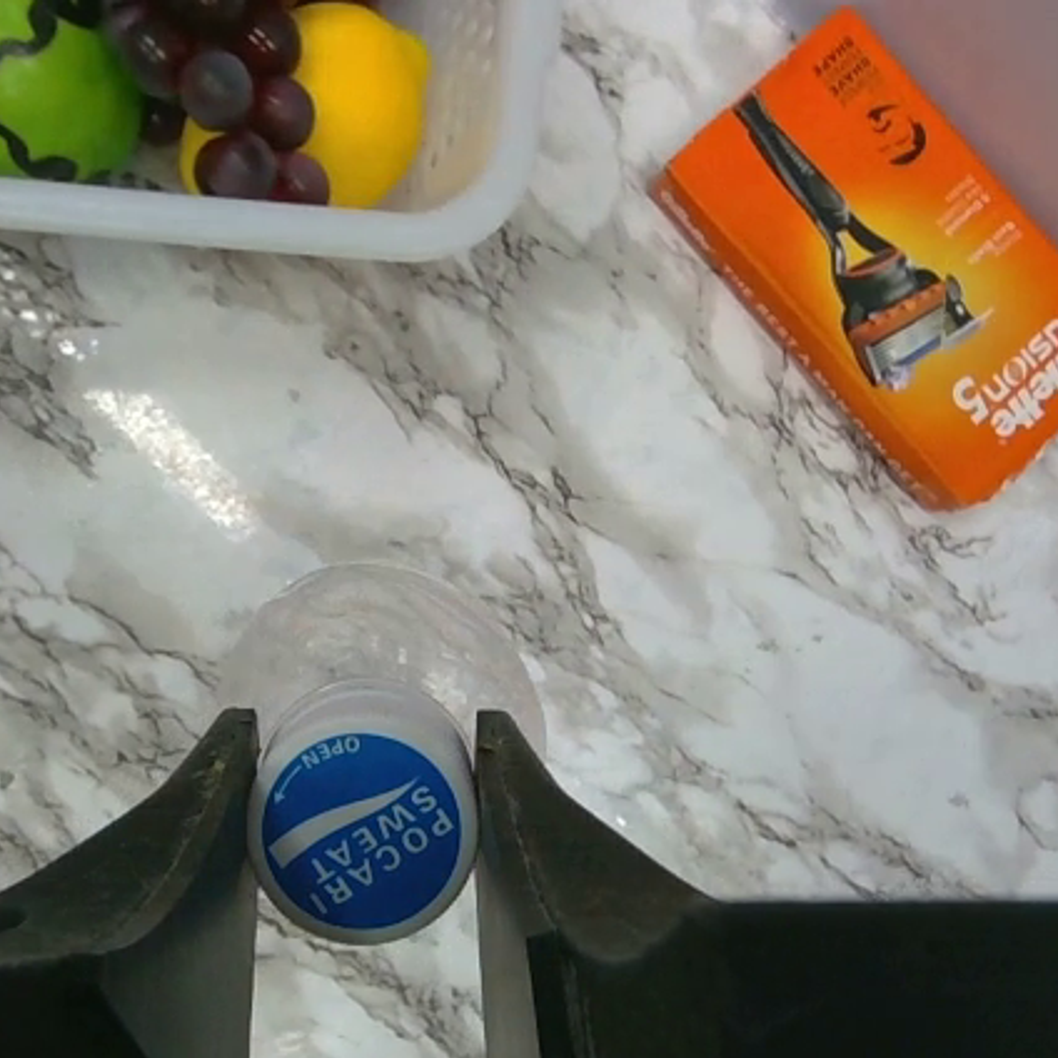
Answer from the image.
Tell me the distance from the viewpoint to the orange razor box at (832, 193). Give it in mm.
About 373 millimeters from the camera.

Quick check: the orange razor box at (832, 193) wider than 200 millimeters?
nope

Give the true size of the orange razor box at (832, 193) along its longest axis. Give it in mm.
My estimate is 178 millimeters.

